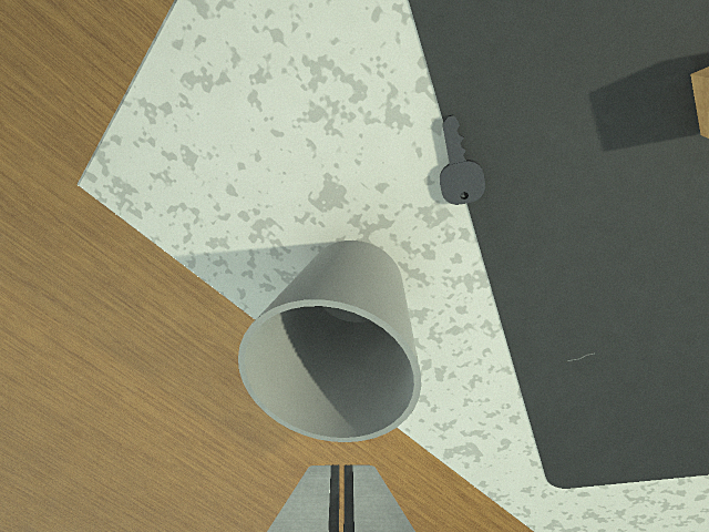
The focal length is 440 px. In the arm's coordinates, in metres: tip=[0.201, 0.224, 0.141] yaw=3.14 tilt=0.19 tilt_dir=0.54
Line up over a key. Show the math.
Key: at (459, 169)
Spot straight below the gripper: (390, 226)
Error right in the image ≈ 0.032 m
Error up in the image ≈ 0.034 m
Image right, in the arm's axes = (cos(yaw), sin(yaw)) = (cos(3.14), sin(3.14)) = (-1.000, 0.002)
Image up, in the arm's axes = (-sin(yaw), cos(yaw)) = (-0.002, -1.000)
Move = error right × image right + error up × image up = 0.032 × (-1.000, 0.002) + 0.034 × (-0.002, -1.000) = (-0.032, -0.034) m
New position = tip + move = (0.201, 0.224) + (-0.032, -0.034) = (0.169, 0.190) m
Distance to move = √((-0.032)² + (-0.034)²) = 0.047 m
Lined up already (within 0.02 m)? 0.047 ≥ 0.02, so no
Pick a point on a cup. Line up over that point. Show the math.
Cup: at (336, 349)
Spot straight below the gripper: (390, 226)
Error right in the image ≈ -0.024 m
Error up in the image ≈ -0.066 m
Image right, in the arm's axes = (cos(yaw), sin(yaw)) = (cos(3.14), sin(3.14)) = (-1.000, 0.002)
Image up, in the arm's axes = (-sin(yaw), cos(yaw)) = (-0.002, -1.000)
Move = error right × image right + error up × image up = -0.024 × (-1.000, 0.002) + (-0.066) × (-0.002, -1.000) = (0.024, 0.066) m
New position = tip + move = (0.201, 0.224) + (0.024, 0.066) = (0.225, 0.290) m
Distance to move = √(0.024² + 0.066²) = 0.070 m
Lined up already (within 0.02 m)? 0.070 ≥ 0.02, so no
